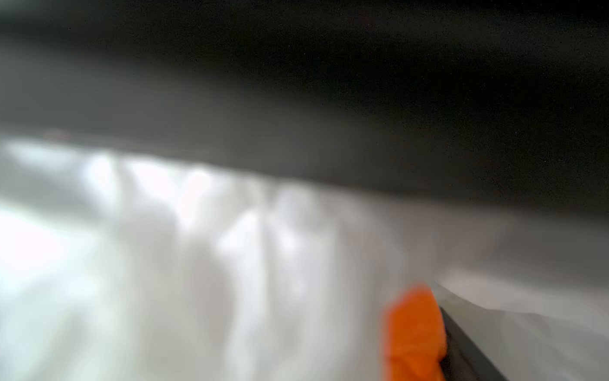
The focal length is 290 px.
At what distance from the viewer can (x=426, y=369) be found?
0.223 feet

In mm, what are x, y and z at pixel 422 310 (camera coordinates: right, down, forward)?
(26, 24, 65)

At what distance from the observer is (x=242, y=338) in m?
0.078

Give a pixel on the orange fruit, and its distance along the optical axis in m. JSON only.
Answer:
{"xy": [413, 354], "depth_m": 0.061}

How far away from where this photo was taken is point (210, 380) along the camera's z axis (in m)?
0.082

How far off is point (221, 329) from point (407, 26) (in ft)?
0.285

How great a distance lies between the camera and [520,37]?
28mm

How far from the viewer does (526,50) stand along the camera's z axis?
2.8 cm

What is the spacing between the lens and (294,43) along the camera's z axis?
3.5 centimetres

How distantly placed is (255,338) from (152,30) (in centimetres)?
6.7

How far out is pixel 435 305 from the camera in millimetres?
68

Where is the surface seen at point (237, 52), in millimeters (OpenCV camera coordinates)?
(-9, -17, 38)

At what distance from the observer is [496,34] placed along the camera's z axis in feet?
0.092

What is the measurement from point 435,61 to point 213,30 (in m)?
0.028
